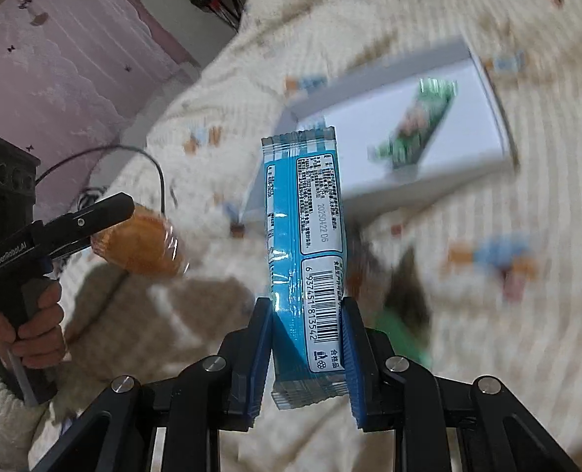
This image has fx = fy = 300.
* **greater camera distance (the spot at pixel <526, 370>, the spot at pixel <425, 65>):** spot at pixel <425, 65>
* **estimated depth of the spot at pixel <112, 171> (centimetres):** 139.6
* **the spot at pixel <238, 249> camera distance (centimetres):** 30.6
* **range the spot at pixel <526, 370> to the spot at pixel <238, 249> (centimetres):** 26.7
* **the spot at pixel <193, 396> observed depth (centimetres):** 6.5
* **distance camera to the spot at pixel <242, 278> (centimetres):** 28.2
